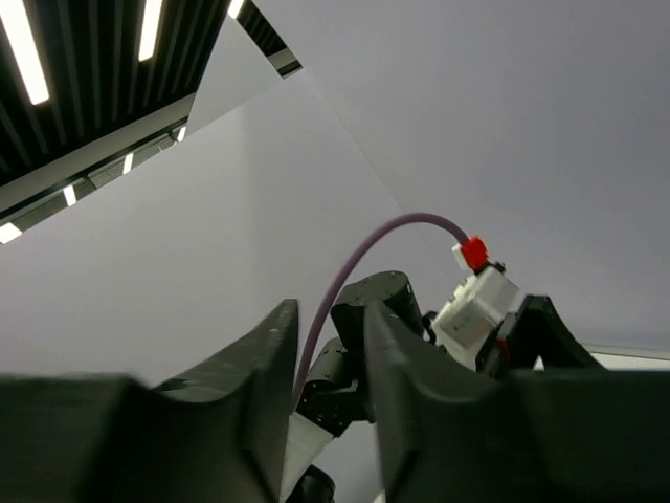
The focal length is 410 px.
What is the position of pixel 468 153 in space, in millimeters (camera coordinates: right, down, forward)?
(292, -208, 886)

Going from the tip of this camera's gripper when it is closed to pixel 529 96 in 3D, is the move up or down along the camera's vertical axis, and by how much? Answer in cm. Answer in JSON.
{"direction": "up", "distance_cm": 28.7}

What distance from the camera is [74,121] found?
11.905ft

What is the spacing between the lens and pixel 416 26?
784 mm

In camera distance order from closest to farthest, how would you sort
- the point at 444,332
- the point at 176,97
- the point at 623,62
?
the point at 444,332
the point at 623,62
the point at 176,97

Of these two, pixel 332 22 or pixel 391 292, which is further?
pixel 332 22

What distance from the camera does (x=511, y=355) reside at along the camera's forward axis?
0.299m

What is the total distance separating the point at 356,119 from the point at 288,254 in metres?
0.392

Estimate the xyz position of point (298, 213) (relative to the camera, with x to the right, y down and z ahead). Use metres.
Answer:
(-0.086, -0.093, 1.044)

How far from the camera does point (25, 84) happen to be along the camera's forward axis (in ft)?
9.138

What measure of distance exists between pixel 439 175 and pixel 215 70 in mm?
904

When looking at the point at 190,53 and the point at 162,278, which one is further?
the point at 190,53

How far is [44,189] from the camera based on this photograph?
387.5 cm

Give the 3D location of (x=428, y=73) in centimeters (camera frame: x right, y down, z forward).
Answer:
(19.3, -35.6, 82.9)

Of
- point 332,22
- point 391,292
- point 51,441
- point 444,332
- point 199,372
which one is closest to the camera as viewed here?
point 51,441

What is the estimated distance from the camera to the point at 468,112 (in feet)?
2.697

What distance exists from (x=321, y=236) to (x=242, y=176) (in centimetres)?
24.6

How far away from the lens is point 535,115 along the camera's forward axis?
28.67 inches

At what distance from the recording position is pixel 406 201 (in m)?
1.138

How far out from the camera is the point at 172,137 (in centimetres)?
437.6

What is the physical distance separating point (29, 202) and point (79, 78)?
1.445m

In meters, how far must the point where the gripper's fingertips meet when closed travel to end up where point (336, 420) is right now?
0.270

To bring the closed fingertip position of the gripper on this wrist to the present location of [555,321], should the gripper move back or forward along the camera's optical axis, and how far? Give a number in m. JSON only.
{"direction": "forward", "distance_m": 0.168}

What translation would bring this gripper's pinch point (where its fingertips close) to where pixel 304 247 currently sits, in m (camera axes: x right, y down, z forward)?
(-0.069, -0.025, 0.886)

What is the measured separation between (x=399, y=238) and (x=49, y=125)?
3.641m

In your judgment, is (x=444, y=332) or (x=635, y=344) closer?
(x=444, y=332)

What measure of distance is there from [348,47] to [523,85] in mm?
414
